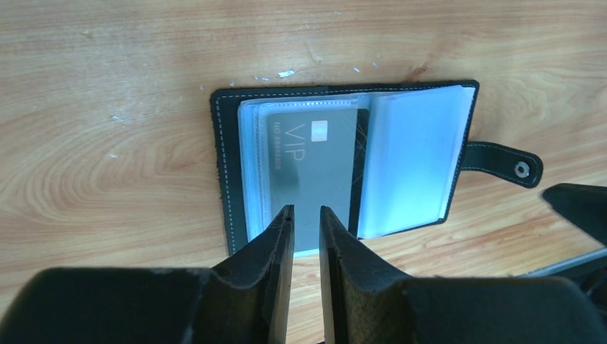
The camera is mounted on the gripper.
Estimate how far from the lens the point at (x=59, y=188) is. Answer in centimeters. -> 15
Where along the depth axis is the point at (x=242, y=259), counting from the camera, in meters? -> 0.08
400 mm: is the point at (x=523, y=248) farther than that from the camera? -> Nope
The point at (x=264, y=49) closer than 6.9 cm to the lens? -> Nope
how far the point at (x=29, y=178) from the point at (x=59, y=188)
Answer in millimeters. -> 11
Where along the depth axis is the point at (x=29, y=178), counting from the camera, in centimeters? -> 14
